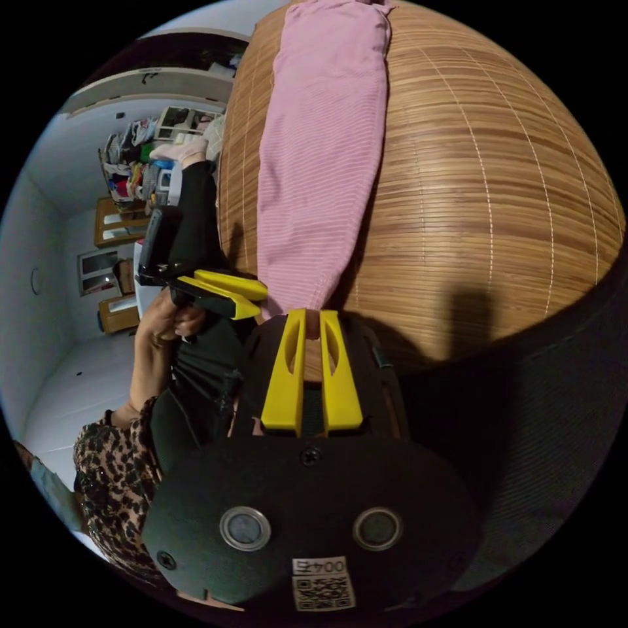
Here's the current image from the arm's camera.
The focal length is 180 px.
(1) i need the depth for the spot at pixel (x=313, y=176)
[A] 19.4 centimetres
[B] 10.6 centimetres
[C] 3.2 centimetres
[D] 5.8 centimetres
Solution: A
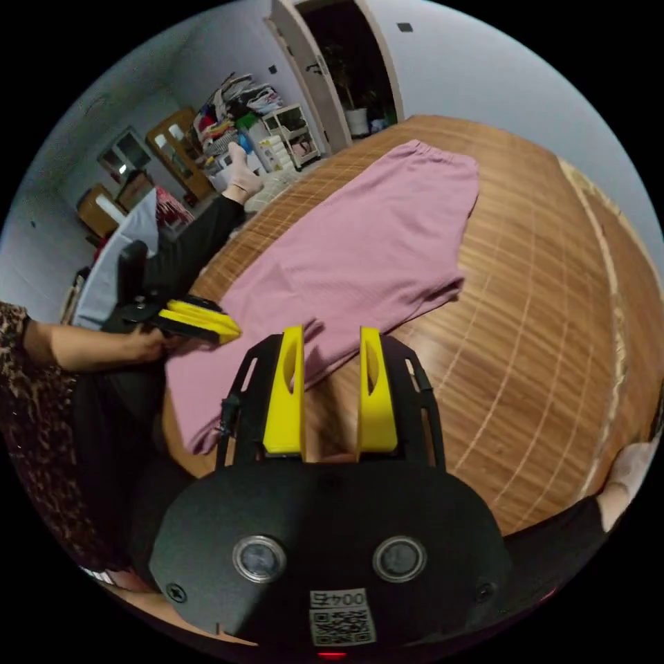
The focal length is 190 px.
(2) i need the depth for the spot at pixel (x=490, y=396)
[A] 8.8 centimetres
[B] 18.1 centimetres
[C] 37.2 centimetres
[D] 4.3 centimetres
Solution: B
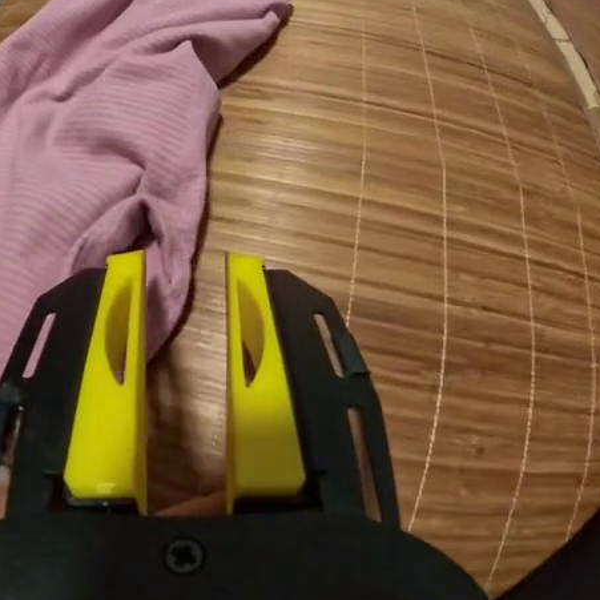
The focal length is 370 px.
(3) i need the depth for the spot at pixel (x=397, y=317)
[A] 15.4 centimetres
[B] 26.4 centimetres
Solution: B
